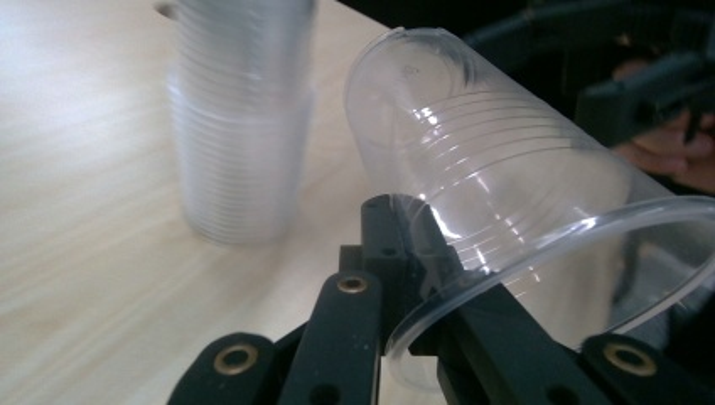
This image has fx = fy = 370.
closest to cam between the spot at (37,226) and the spot at (88,375)?
I'd say the spot at (88,375).
I need to know which is nearer the camera, the spot at (547,39) or the spot at (228,102).
Going with the spot at (228,102).
Could you tell me how far apart the spot at (292,97) and the spot at (547,39) really are in millimeters?
Somewhere around 133 mm.
distance camera the spot at (292,97)
In millimeters, please.
That's 173 mm.
Let me know the depth of the spot at (228,174). In millimeters, please.
Around 186 mm.
What's the range from the camera to the spot at (607,58) in millimeters?
Looks like 193 mm.
